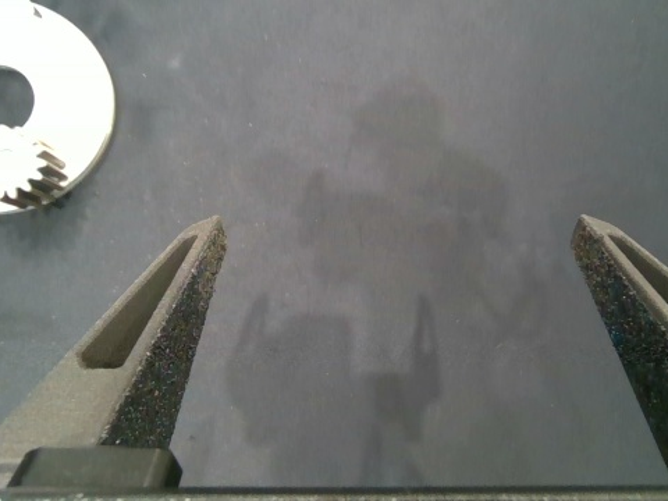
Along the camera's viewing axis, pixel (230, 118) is 0.301m out.
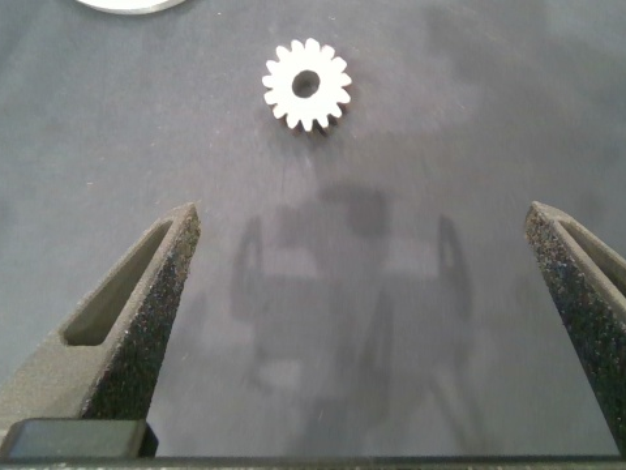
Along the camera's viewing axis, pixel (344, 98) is 0.216m out.
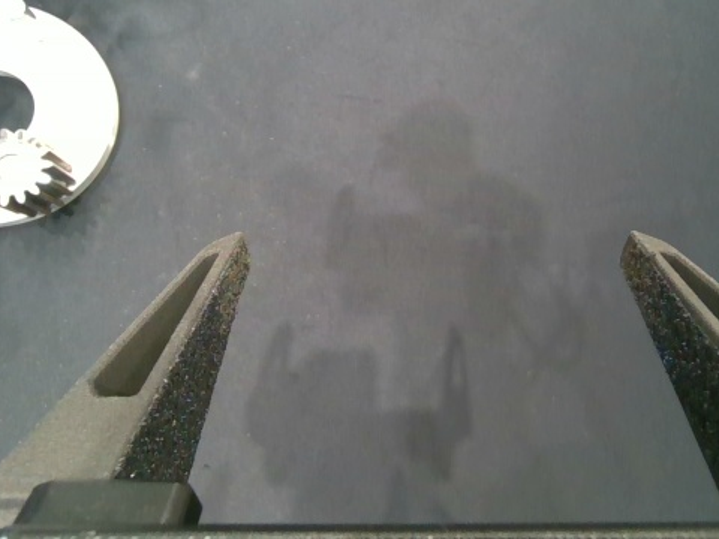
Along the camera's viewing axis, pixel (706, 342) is 0.086m out.
